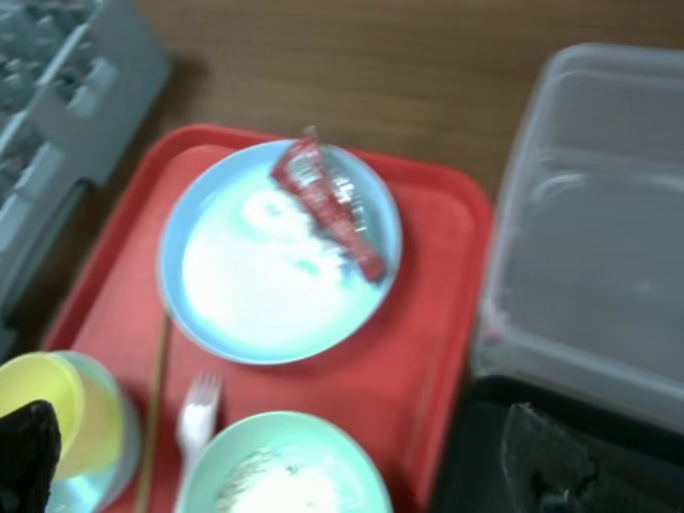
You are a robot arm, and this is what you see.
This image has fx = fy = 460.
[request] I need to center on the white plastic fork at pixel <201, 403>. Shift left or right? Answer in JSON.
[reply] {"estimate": "left"}
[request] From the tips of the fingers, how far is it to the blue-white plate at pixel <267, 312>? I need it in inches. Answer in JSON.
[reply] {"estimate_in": 9.9}
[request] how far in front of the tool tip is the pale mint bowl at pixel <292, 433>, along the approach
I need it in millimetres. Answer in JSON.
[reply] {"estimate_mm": 139}
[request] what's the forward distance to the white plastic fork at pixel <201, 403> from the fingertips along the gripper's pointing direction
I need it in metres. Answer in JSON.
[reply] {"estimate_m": 0.182}
